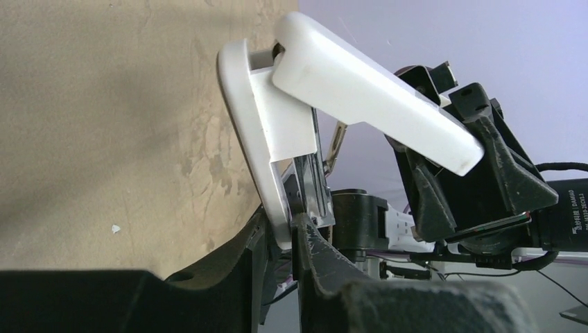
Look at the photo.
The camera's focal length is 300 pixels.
Query: What's the camera depth reading for the point at (236, 277)? (Unit: m) Digits only.
Result: 0.075
Query: Distance from camera to the point at (504, 13) minus distance to the point at (334, 199): what is it? (Unit: m) Digits only.
Result: 0.128
Query: Distance of the point at (218, 96) from the lens? (Unit: m) Digits only.
Result: 0.301
Query: the depth at the point at (197, 121)? (Unit: m) Digits only.
Result: 0.266
Query: Tell me if the point at (70, 79) is nearer to the camera than 0.33 m.
Result: yes
